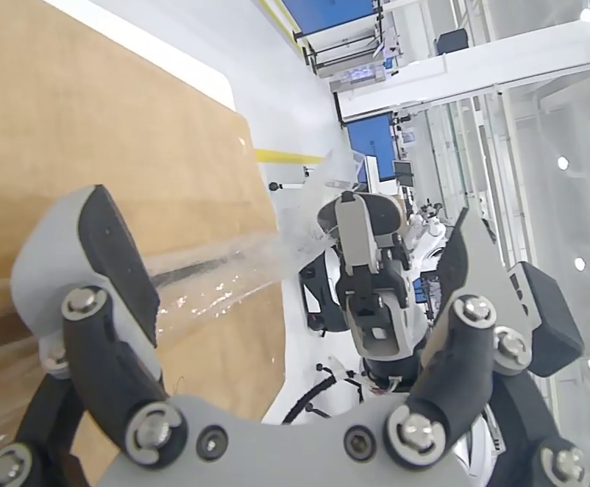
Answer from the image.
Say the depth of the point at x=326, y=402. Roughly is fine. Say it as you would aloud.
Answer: two hundred ninety-seven centimetres
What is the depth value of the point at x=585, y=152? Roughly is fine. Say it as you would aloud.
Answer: six hundred seventy-seven centimetres
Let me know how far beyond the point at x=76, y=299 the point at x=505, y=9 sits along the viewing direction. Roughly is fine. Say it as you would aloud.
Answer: six hundred fifty-nine centimetres
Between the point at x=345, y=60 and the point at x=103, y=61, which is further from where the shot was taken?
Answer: the point at x=345, y=60
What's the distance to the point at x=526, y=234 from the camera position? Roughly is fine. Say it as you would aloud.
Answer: seven hundred eighty-one centimetres
